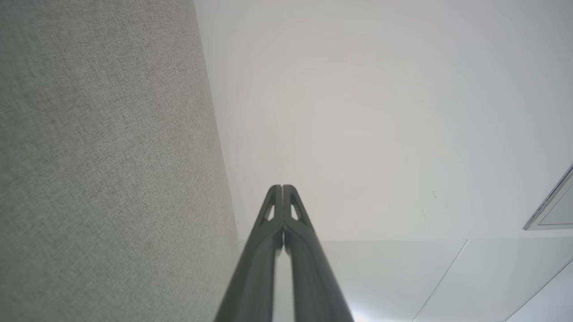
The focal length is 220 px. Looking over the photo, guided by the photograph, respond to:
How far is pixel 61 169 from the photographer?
125mm

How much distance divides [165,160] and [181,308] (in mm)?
178

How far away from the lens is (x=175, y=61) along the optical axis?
25.6cm

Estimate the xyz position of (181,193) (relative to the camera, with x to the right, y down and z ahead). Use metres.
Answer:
(-0.120, 0.048, 0.253)

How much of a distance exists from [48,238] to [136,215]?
0.067 meters

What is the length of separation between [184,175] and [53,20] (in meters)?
0.178

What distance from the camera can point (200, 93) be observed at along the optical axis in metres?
0.326

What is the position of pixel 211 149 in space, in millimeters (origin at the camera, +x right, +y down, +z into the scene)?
(-120, -5, 362)

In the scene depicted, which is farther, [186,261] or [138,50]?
[186,261]

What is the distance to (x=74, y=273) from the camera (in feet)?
0.432

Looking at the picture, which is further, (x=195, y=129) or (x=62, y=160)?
(x=195, y=129)

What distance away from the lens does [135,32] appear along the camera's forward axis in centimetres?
18.5

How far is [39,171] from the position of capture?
11.4 cm

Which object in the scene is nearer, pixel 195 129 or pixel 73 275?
pixel 73 275

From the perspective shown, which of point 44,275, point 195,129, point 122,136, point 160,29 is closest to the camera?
point 44,275

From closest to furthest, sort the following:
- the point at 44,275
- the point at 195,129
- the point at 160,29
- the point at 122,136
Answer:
the point at 44,275 < the point at 122,136 < the point at 160,29 < the point at 195,129

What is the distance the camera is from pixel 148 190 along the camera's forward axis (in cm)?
19.9

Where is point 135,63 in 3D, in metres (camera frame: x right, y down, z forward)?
(-0.129, -0.077, 0.186)

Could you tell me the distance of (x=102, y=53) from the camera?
15.2cm

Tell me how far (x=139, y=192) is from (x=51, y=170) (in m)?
0.073

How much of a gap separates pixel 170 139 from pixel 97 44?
0.353 feet

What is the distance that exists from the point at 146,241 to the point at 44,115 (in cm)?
12.9

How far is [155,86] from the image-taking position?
0.695 feet
